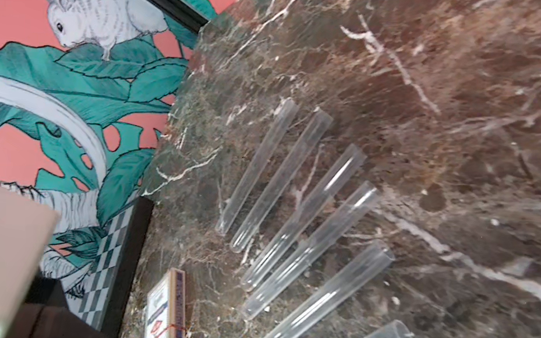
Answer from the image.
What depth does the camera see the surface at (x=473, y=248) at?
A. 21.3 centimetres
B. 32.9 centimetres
A
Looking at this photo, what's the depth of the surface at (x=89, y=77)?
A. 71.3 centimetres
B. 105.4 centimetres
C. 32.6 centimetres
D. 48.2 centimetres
A
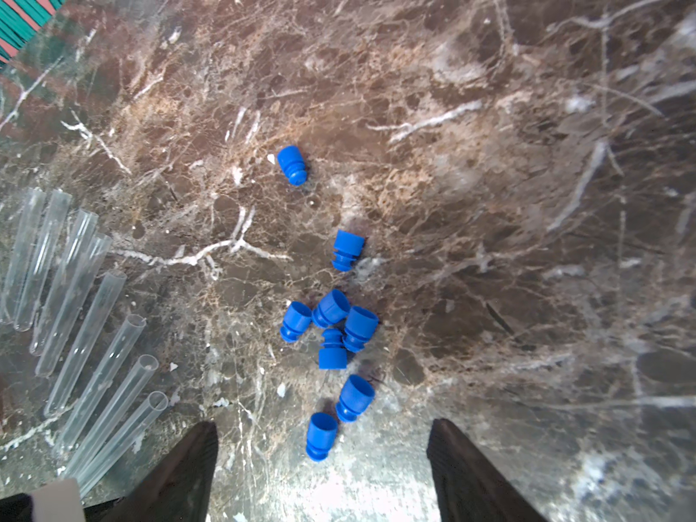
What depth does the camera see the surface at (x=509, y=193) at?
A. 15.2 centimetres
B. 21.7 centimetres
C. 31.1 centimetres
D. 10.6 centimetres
A
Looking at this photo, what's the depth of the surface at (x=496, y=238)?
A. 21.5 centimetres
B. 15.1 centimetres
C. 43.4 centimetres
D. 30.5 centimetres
B
